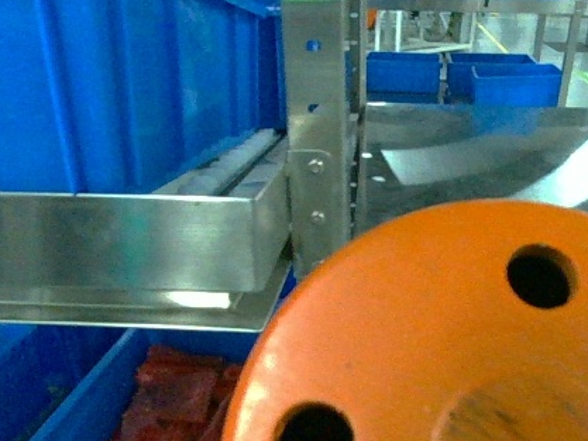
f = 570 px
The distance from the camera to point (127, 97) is 41 cm.
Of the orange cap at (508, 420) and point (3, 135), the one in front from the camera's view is the orange cap at (508, 420).
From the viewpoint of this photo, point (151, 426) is 91 cm away.
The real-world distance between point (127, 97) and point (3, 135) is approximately 8 cm.
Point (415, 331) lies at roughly 7 cm from the camera.
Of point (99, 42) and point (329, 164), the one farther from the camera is point (329, 164).
